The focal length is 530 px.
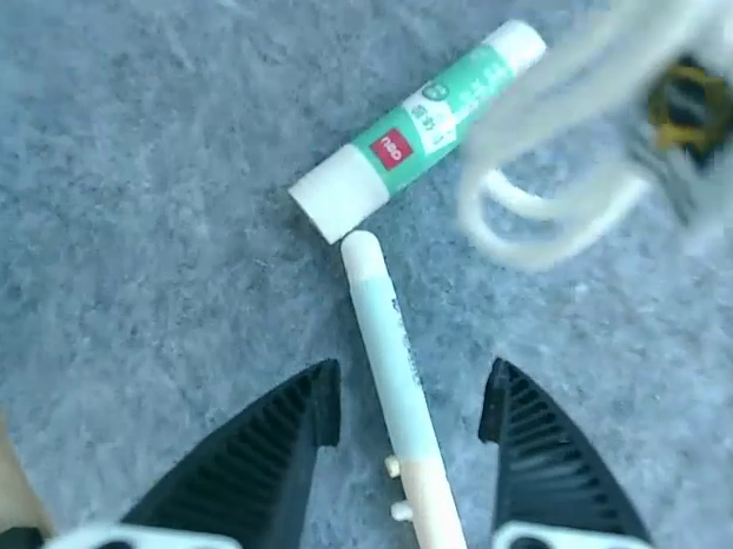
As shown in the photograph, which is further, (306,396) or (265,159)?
(265,159)

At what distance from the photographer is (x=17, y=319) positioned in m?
0.159

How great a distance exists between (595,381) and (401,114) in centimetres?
9.5

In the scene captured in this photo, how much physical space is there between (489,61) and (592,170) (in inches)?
1.85

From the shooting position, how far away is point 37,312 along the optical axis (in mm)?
159

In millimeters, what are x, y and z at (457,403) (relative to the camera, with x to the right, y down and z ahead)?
(27, 38, 154)

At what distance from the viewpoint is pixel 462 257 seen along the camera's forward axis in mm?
161

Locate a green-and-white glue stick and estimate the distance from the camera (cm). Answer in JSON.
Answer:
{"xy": [418, 126], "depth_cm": 14.8}

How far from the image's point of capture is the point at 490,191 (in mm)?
162

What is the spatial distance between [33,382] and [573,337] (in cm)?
15.8

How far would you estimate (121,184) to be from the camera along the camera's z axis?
0.541 feet

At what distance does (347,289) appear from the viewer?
0.159 meters

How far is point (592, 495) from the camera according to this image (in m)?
0.085

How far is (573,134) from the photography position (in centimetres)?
16.6

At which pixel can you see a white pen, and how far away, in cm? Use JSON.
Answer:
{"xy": [388, 333], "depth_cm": 14.8}

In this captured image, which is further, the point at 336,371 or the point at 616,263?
the point at 616,263

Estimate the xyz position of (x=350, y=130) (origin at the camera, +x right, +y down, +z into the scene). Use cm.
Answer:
(-0.5, -4.5, 16.6)

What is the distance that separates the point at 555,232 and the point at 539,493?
3.73 inches
